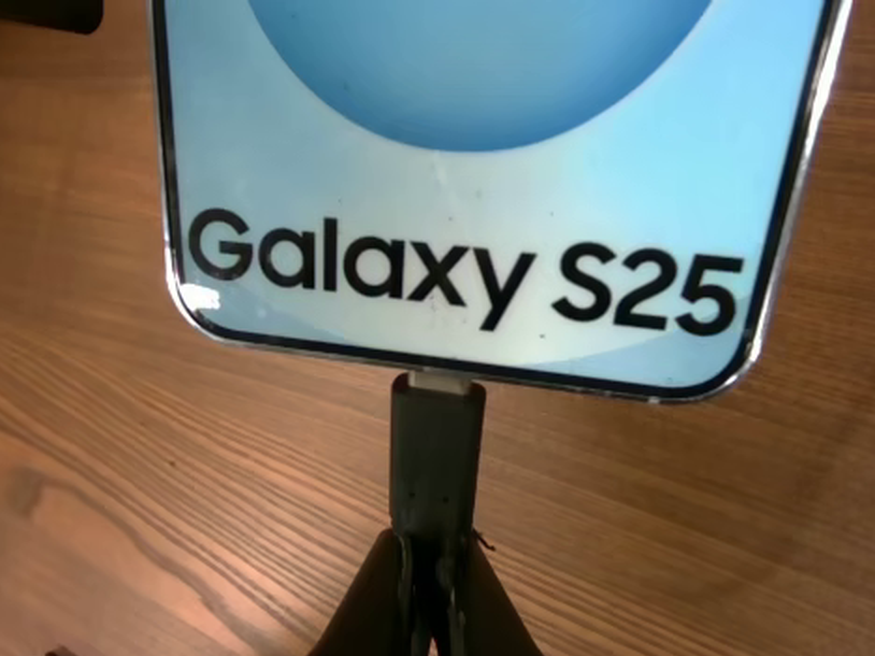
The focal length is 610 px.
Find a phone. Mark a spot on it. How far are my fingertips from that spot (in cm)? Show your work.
Where the fingertips would meet: at (426, 557), depth ≈ 9.5 cm
Phone: at (485, 178), depth ≈ 6.7 cm
Forward = object depth - fingertip depth = 6.7 - 9.5 = -2.8 cm
Right of the fingertips ≈ 0.7 cm
Down from the fingertips ≈ -5.2 cm
Distance = sqrt(forward^2 + right^2 + down^2) = sqrt((-2.8)^2 + 0.7^2 + (-5.2)^2) = 5.9 cm
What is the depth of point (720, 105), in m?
0.061
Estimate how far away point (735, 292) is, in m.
0.066
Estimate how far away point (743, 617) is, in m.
0.295
